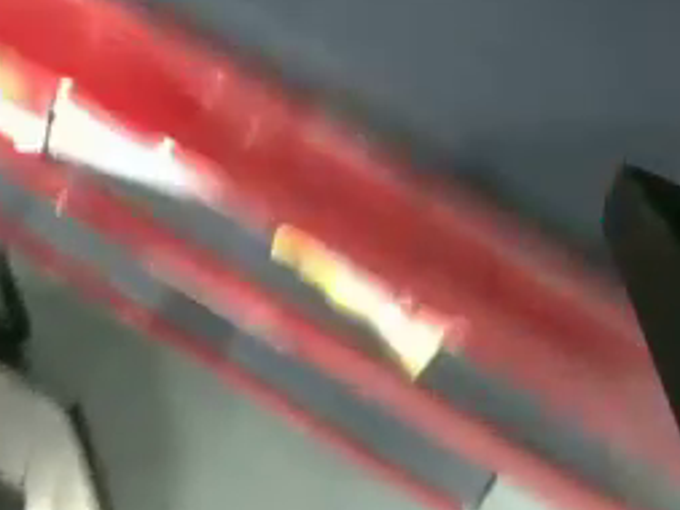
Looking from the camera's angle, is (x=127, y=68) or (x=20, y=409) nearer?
(x=127, y=68)

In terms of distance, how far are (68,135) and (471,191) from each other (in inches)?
17.90

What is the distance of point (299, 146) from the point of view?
213 mm

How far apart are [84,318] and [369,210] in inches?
37.60

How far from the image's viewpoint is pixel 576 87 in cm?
22.1

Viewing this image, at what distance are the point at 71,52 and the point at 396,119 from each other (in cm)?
8.3

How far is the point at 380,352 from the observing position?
63.4 cm

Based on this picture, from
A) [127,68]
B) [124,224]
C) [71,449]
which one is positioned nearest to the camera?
[127,68]

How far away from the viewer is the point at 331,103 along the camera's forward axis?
0.210 meters

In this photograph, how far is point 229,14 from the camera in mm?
209

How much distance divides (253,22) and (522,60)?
0.065 meters

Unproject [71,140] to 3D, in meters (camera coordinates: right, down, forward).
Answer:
(-0.189, -0.080, 0.607)

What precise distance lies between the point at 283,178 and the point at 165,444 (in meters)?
0.959

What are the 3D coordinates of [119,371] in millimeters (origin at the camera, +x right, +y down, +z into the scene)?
(-280, 152, 1113)

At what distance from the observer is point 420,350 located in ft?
2.073

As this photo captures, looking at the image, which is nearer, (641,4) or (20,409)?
(641,4)

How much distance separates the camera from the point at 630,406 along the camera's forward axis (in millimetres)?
224

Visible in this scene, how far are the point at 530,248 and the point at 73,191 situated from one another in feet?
1.556

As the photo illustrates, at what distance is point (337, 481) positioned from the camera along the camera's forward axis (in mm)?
1135

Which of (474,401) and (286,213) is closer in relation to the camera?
(286,213)

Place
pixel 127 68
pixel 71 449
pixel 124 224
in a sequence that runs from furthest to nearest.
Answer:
1. pixel 71 449
2. pixel 124 224
3. pixel 127 68

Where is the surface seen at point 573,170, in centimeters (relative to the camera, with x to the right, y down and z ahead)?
(5.4, -2.0, 21.7)

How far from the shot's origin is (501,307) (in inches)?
8.61
